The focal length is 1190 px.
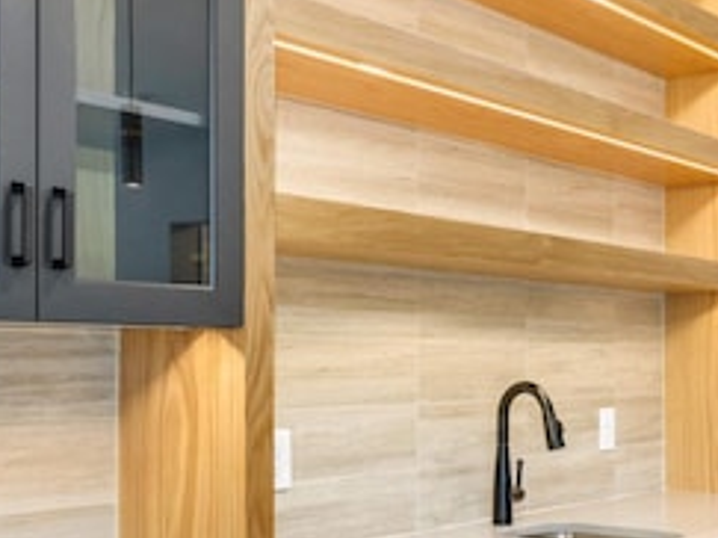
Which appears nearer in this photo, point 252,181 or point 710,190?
point 252,181

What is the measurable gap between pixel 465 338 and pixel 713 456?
1.09 meters

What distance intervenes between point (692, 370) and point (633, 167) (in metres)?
0.69

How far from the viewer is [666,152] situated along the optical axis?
10.1 ft

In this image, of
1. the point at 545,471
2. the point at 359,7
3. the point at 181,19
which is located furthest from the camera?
the point at 545,471

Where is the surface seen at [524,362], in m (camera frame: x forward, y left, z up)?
(3.06, -0.43, -0.24)

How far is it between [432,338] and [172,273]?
1.07 metres

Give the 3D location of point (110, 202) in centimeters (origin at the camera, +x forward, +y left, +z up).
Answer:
(178, 35, 9)

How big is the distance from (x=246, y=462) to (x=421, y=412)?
89 cm

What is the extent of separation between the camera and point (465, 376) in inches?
113

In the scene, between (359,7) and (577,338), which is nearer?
(359,7)

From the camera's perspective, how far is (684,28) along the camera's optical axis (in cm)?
316

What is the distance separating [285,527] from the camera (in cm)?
243

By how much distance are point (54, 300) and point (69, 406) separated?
1.55 ft

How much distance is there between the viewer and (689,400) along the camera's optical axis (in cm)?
356

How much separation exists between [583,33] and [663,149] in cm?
39

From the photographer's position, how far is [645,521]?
292cm

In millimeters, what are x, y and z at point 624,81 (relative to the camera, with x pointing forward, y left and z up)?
(3500, -789, 553)

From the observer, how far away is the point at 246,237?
1.95 meters

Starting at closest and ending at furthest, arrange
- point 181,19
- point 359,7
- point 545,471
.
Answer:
point 181,19 < point 359,7 < point 545,471

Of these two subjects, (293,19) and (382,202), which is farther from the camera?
(382,202)

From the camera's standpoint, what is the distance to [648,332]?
11.7ft

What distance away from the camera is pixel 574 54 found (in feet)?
10.8
